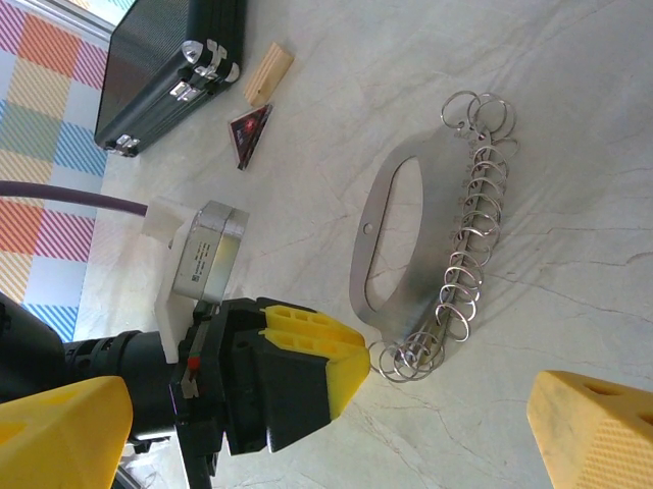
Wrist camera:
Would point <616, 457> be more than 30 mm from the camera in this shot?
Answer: Yes.
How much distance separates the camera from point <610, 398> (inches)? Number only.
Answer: 2.9
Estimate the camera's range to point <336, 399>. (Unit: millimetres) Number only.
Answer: 203
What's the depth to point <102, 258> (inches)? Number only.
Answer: 26.4
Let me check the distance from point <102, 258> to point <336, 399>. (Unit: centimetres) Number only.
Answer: 60.4
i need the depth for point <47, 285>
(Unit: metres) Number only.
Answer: 0.733
